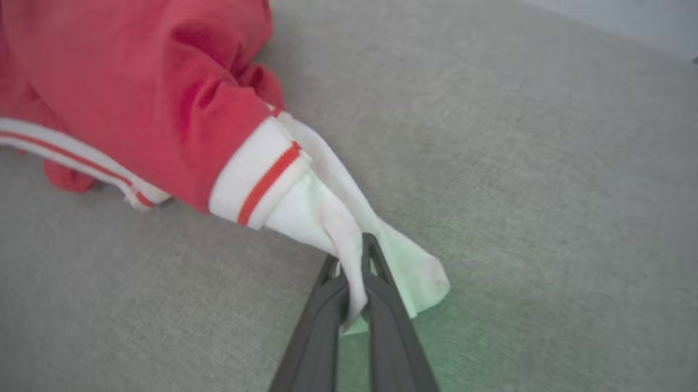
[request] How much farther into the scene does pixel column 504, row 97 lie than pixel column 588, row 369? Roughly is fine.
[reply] About 5cm
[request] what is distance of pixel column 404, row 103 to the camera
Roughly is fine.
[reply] About 17cm
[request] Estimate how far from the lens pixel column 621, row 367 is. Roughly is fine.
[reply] About 12cm
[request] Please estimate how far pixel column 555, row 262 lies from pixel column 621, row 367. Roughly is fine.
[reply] About 6cm
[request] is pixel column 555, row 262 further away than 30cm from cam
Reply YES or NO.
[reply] NO
